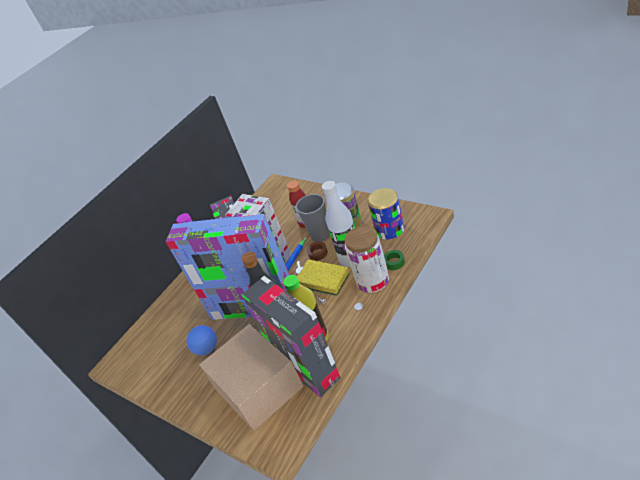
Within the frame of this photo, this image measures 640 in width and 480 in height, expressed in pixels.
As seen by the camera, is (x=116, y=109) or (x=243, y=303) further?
(x=116, y=109)

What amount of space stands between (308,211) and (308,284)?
0.705 ft

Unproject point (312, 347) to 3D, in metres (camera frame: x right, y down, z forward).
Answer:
(-0.014, 0.200, 1.102)

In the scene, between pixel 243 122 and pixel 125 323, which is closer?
pixel 125 323

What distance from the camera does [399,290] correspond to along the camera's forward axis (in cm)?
133.5

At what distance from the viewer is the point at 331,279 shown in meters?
1.378

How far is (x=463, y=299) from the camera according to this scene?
224.2cm

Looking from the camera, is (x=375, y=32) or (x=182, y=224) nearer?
(x=182, y=224)

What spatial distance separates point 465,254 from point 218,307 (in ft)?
4.332

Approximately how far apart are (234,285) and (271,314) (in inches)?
9.87

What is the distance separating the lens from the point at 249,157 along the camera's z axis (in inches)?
130.89

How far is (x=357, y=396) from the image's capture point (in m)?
2.055

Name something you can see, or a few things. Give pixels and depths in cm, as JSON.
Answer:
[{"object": "ball", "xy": [201, 340], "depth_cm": 129.7}, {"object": "box", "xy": [252, 376], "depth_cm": 115.0}]

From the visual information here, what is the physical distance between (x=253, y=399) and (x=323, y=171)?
2041 mm

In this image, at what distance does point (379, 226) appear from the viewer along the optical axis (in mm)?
1434

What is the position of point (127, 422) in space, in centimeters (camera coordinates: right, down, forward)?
(-54.9, 52.1, 169.2)

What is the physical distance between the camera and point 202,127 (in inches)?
66.33

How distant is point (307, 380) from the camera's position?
3.854 feet
